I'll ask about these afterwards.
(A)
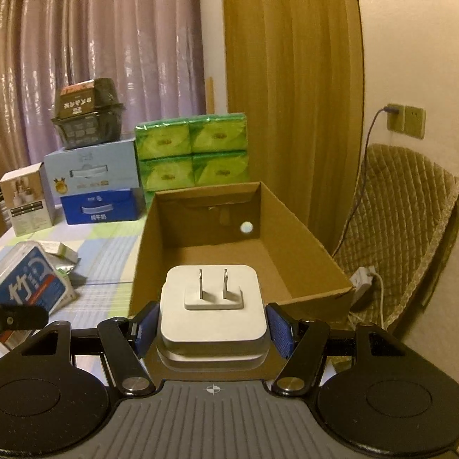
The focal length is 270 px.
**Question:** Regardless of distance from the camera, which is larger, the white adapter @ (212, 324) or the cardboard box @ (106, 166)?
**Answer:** the cardboard box

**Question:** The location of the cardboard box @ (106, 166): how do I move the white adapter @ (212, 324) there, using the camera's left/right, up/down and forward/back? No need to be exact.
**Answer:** left by 27 centimetres; up by 23 centimetres; forward by 50 centimetres

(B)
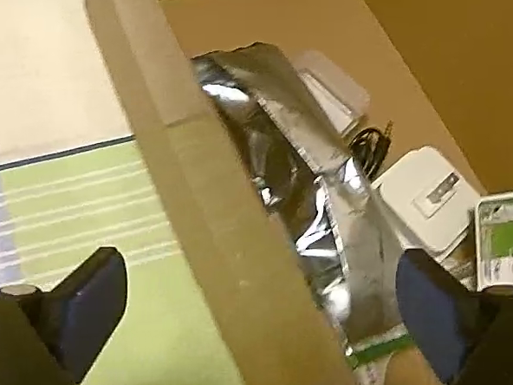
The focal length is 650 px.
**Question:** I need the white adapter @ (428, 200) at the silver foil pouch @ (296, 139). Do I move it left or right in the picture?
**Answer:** left

